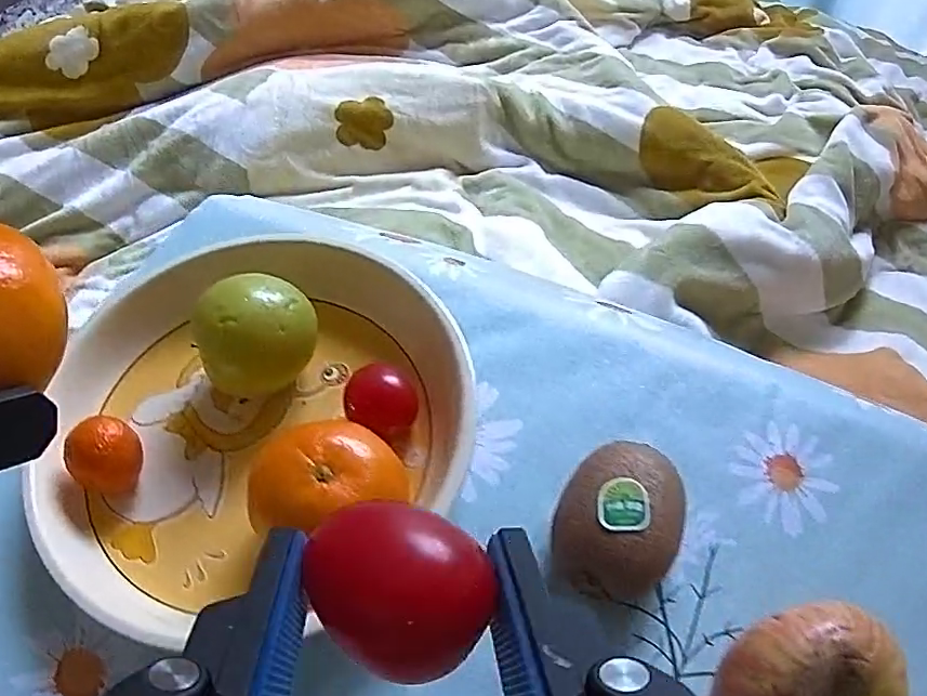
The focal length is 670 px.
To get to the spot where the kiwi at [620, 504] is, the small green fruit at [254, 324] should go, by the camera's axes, 14 centimeters right, 7 centimeters down and 4 centimeters back.
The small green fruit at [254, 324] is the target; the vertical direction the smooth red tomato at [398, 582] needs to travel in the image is up.
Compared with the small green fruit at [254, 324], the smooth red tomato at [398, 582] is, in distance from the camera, closer.
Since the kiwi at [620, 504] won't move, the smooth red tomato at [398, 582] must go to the right in the image to meet it.
